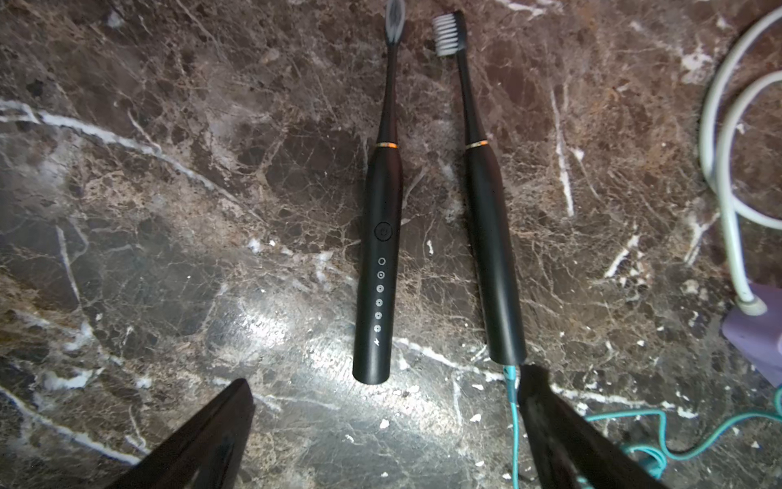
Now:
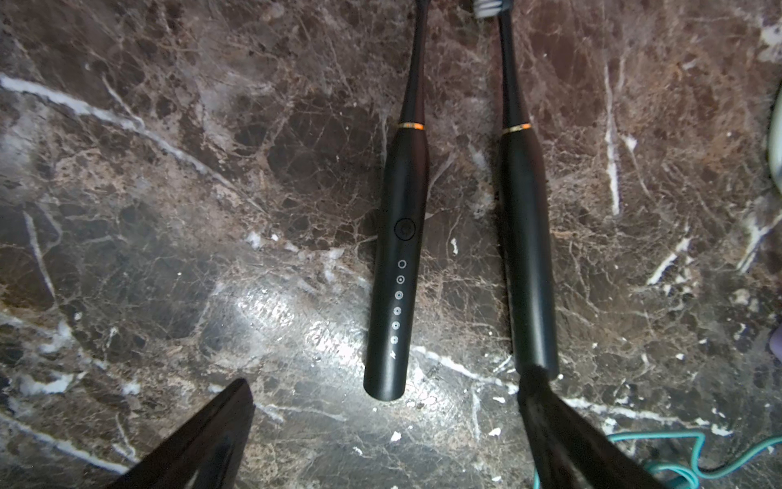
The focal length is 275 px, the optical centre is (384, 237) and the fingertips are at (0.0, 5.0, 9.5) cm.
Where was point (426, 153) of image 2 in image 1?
[400, 166]
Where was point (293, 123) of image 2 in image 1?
[287, 145]
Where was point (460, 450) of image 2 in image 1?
[444, 436]
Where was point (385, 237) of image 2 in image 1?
[367, 239]
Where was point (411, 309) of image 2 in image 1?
[393, 302]
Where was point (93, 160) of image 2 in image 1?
[117, 180]
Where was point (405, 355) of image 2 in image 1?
[388, 344]
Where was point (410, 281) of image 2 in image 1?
[390, 277]
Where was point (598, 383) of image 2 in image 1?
[568, 369]
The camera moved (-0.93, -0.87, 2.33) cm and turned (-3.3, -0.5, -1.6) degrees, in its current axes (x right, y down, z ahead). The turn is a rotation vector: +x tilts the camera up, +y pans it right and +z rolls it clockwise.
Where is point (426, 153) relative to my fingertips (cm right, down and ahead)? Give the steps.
Match in image 1: (400, 166)
Lens distortion: small
Without the rotation = (400, 166) rotated by (3.3, 0.5, 1.6) degrees = (405, 149)
Parallax in x = 405 − 426 = -21 px
Pixels from centre = 405 − 384 = 21 px
Depth = (focal length × move right − pixels from centre × move ahead) ÷ parallax = (275 × (-0.93) − 21 × 2.33) ÷ (-21) = (-255.75 − 48.93) ÷ (-21) = -304.68 ÷ (-21) = 14.5 cm
Right of the camera ≈ 2.2 cm
Down from the camera ≈ -4.2 cm
Offset = (right, down, depth) − fingertips = (2.2, -4.2, 14.5) − (0.0, 5.0, 9.5) = (2.2, -9.2, 5.0) cm
Between the fingers? no
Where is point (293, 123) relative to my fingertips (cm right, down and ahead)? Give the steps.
Match in image 1: (287, 145)
Lens distortion: small
Without the rotation = (287, 145) rotated by (3.3, 0.5, 1.6) degrees = (291, 125)
Parallax in x = 291 − 293 = -2 px, too small to triangulate
Depth ≈ 14.5 cm
Right of the camera ≈ -4.8 cm
Down from the camera ≈ -5.6 cm
Offset = (right, down, depth) − fingertips = (-4.8, -5.6, 14.5) − (0.0, 5.0, 9.5) = (-4.8, -10.6, 5.0) cm
Between the fingers? no
